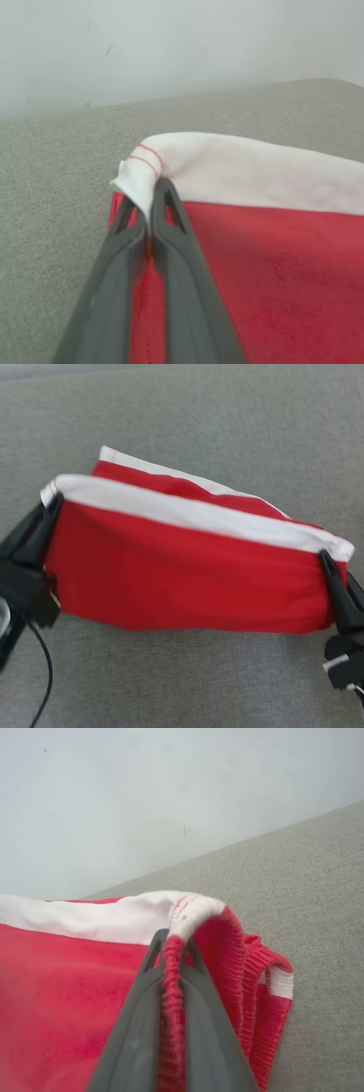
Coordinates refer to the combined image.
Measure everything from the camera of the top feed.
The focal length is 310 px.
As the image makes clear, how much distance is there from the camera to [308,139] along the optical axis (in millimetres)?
369

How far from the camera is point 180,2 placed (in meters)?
0.400

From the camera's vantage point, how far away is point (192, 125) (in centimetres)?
32.3

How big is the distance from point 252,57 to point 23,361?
536mm

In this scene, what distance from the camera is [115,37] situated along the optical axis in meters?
0.381

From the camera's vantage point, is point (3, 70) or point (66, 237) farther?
point (3, 70)

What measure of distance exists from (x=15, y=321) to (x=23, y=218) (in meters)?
0.063

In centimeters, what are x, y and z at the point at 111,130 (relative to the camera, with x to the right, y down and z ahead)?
(-6.7, -4.9, 28.0)

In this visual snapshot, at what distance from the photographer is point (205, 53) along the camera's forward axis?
0.478 metres

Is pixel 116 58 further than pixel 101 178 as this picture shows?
Yes

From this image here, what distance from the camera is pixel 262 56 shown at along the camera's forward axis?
1.790 ft

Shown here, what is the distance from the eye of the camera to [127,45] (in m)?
0.400

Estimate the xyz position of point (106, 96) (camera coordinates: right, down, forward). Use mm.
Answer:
(-112, -125, 433)

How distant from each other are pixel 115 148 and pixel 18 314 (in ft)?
0.487

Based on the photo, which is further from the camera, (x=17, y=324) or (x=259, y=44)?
(x=259, y=44)

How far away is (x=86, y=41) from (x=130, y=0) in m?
0.074

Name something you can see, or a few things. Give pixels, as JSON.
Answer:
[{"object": "white band", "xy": [309, 174]}]

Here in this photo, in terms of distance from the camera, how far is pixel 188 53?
0.462 m
